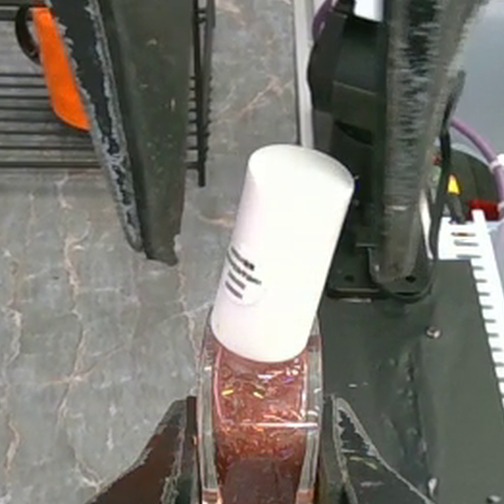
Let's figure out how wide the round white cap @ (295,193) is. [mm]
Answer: Maybe 15 mm.
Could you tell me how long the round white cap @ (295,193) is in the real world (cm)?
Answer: I'd say 3.3 cm.
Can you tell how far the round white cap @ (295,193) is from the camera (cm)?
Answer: The round white cap @ (295,193) sits about 10.3 cm away.
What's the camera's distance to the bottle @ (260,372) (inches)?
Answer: Close to 4.7 in.
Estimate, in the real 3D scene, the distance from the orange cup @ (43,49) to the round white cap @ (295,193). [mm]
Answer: It's about 479 mm.
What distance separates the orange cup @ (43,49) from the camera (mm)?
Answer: That's 520 mm.
